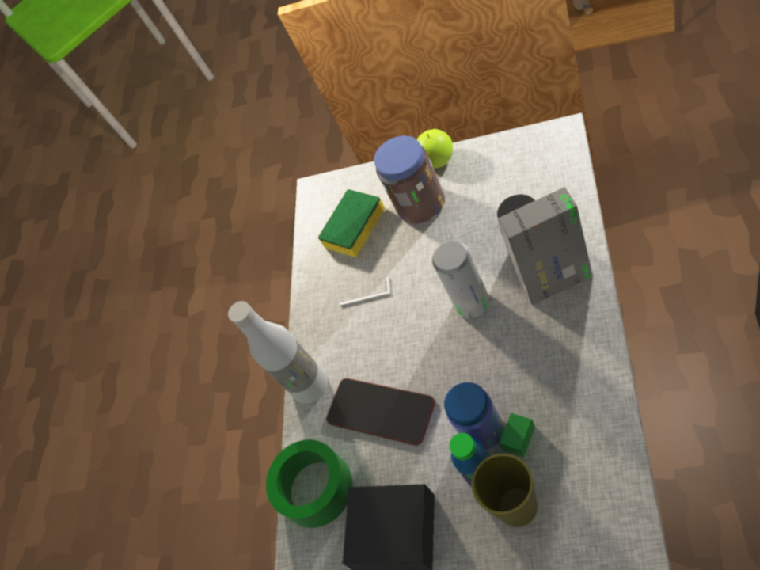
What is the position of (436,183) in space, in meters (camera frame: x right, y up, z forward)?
(0.089, 0.159, 1.275)

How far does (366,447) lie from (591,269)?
410 mm

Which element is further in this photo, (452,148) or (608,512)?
(452,148)

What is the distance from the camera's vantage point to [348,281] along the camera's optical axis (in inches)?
51.29

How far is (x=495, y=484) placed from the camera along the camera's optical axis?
1015 millimetres

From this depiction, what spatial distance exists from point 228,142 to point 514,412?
1.969m

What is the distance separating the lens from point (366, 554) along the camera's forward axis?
39.97 inches

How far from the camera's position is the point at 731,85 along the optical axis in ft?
7.379

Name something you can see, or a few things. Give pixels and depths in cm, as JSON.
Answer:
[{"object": "block", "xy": [517, 435], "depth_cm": 105.2}, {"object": "jar", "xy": [473, 413], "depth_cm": 100.6}]

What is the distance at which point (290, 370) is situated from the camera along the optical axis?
112.8 centimetres

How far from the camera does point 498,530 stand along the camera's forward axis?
1.024 m

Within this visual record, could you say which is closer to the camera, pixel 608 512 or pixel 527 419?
pixel 608 512

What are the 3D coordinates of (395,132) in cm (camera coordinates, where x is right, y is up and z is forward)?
(3.5, 34.2, 182.9)

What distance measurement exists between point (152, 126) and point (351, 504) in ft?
7.448

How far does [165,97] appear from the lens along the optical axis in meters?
3.057

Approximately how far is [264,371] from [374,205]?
106.1cm

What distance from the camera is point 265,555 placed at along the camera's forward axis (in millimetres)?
1987

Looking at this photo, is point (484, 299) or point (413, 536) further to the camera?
point (484, 299)
